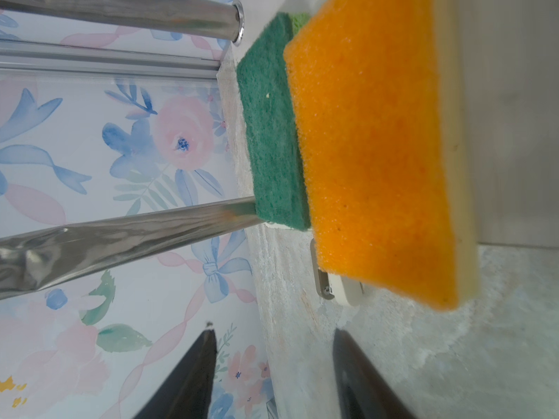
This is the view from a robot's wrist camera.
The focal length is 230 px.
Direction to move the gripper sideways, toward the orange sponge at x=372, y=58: right.
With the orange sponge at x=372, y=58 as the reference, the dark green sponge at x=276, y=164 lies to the left in the picture.
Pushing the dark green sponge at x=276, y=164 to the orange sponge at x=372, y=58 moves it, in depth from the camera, closer
